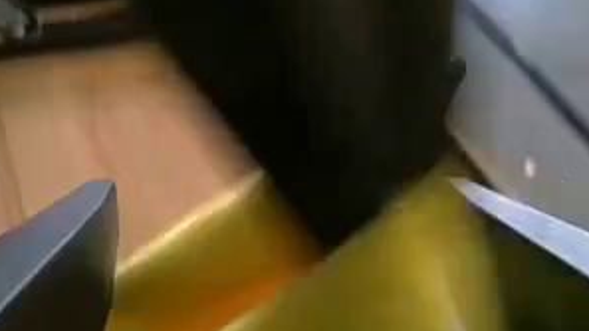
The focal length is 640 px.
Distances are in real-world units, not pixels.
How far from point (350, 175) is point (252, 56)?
0.017m

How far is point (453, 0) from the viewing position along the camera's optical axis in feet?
0.229

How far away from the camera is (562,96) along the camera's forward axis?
7.165 ft

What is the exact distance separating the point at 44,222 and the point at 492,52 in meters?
2.317

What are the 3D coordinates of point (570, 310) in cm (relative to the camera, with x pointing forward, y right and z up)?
(7.7, 3.0, -1.6)

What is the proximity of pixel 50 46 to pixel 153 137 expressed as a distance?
4.65 inches

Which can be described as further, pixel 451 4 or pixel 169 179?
pixel 169 179

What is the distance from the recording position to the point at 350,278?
0.269 ft

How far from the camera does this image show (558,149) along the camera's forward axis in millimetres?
2010

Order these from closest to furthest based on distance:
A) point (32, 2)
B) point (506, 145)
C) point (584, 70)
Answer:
1. point (32, 2)
2. point (506, 145)
3. point (584, 70)

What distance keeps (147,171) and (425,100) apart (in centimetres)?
39.3

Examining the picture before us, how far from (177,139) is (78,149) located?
0.072m

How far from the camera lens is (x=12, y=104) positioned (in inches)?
17.63

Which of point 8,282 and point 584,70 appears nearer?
point 8,282

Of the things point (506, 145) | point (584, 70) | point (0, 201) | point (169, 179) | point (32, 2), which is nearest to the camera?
point (0, 201)

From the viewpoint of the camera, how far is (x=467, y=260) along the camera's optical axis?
99 mm

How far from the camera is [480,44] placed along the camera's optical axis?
2265 millimetres

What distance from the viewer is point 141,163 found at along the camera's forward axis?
0.448m

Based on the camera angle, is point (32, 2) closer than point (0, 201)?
No

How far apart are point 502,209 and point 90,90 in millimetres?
428

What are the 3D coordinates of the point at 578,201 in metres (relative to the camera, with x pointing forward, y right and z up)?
(1.888, 0.775, -0.091)

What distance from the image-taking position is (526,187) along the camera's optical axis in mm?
1876

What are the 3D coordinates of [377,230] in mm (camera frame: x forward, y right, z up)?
(76, 9, -7)
